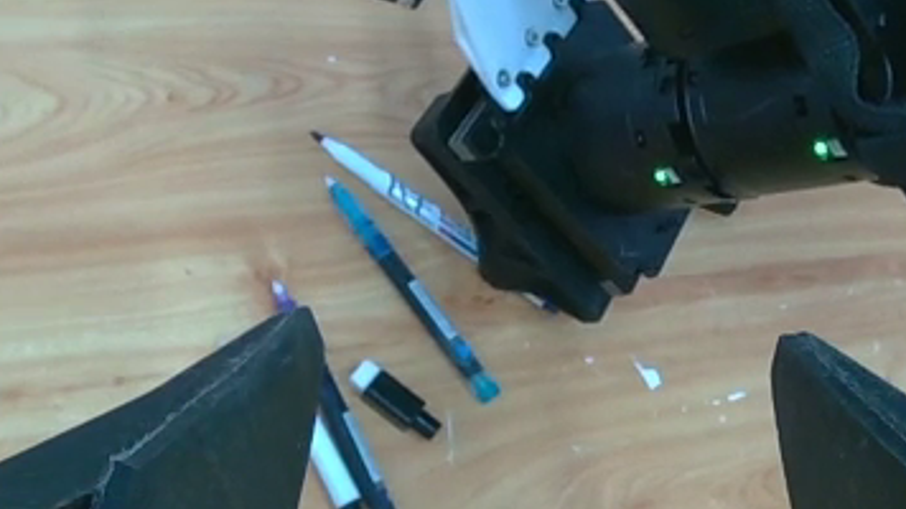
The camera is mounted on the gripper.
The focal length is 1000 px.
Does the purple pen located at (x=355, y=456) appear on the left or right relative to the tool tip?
left
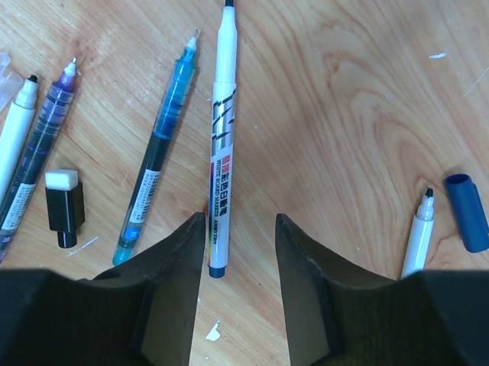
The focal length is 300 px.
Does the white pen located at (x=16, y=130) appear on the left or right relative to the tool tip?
left
